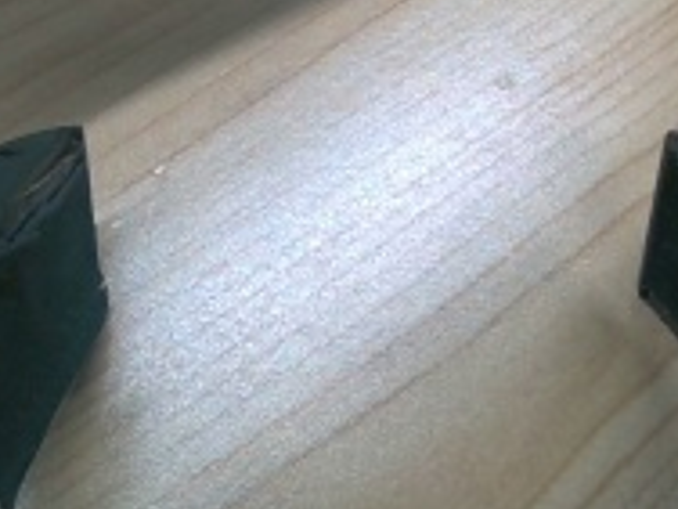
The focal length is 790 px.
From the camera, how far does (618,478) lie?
10.3 cm

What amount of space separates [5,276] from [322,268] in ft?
0.154

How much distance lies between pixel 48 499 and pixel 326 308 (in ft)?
0.136

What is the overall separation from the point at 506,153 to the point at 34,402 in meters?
0.076

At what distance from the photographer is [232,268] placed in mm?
108

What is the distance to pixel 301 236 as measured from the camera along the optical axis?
0.364ft

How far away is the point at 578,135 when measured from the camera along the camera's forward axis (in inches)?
4.83

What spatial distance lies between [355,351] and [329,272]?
12 mm

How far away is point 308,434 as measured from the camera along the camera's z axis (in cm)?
10.1

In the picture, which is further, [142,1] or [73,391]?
[142,1]

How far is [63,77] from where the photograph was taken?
0.382ft

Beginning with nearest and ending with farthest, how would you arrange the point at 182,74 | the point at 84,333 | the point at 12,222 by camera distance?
the point at 12,222 → the point at 84,333 → the point at 182,74

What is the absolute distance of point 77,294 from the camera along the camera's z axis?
0.290 feet

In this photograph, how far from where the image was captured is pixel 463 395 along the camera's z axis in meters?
0.105

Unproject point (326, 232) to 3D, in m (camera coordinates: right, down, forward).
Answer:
(-0.002, -0.003, 0.112)

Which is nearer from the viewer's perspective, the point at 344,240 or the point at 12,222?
the point at 12,222

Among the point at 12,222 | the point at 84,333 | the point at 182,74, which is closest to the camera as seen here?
the point at 12,222

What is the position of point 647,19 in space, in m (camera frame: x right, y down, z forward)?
(0.053, -0.041, 0.133)

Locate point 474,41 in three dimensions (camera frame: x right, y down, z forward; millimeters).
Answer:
(22, -35, 128)

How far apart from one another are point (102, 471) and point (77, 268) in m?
0.026

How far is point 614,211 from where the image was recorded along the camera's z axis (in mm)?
118
